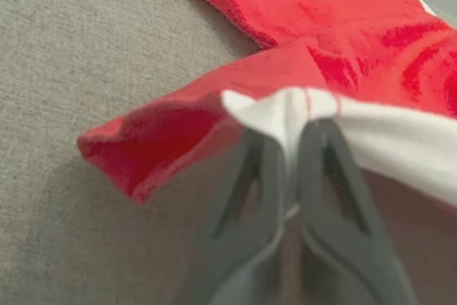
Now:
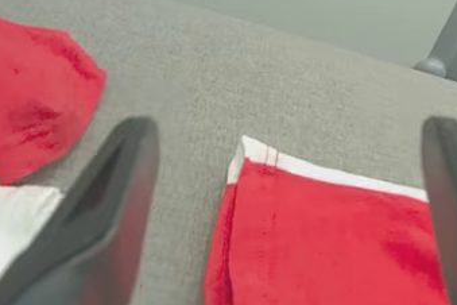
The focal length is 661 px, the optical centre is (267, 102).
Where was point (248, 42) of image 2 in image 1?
out of view
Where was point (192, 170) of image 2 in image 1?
out of view
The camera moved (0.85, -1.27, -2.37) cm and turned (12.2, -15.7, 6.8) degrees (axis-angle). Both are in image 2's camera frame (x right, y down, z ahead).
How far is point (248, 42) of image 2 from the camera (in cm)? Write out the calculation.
In image 1: out of view, so can't triangulate
Depth by eye ≈ 43.8 cm
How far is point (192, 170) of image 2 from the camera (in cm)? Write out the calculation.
In image 1: out of view, so can't triangulate
Depth by eye ≈ 30.5 cm
